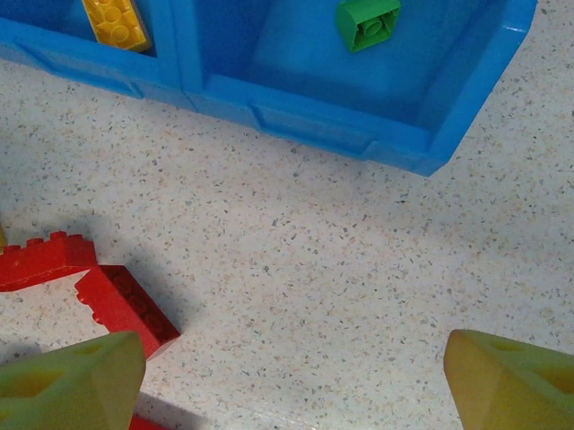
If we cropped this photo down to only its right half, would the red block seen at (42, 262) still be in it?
no
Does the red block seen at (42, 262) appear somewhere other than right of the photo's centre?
yes
